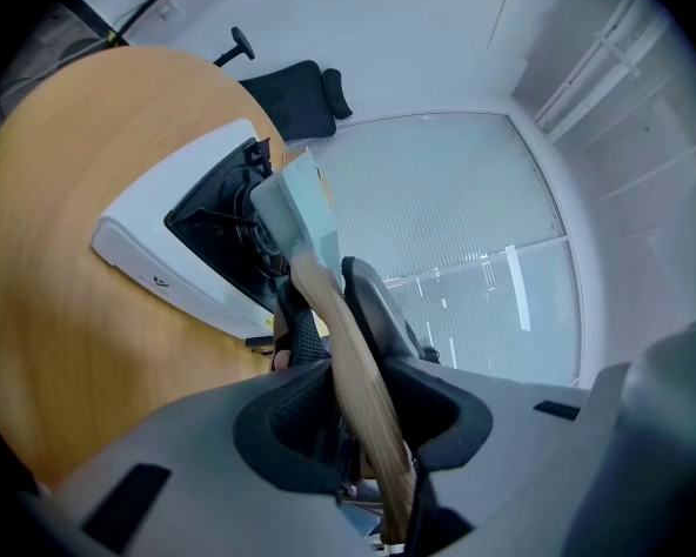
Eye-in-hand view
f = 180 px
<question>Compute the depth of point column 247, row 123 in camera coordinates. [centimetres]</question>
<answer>The camera is 18.8 cm from point column 247, row 123.</answer>
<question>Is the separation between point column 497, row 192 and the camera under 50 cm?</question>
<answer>no</answer>
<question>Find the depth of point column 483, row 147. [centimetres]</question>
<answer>84.3 cm from the camera.</answer>
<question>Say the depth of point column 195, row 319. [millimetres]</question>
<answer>Somewhere near 162 mm.</answer>
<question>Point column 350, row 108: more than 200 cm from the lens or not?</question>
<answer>no</answer>
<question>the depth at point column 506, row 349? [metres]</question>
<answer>I'd estimate 0.752 m.</answer>
